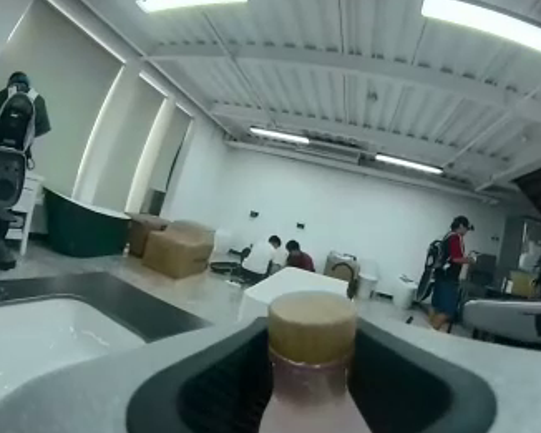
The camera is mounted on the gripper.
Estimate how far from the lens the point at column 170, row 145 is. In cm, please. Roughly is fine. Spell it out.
Four hundred sixty-five centimetres.
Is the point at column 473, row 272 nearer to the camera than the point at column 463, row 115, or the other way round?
The point at column 463, row 115.
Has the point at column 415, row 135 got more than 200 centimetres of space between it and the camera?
Yes.
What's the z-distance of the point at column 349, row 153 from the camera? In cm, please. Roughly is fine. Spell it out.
Four hundred fifty-seven centimetres.
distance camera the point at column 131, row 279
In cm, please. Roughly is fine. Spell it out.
Two hundred seventy centimetres.
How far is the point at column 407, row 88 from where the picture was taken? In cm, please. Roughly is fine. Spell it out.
Two hundred forty-five centimetres.
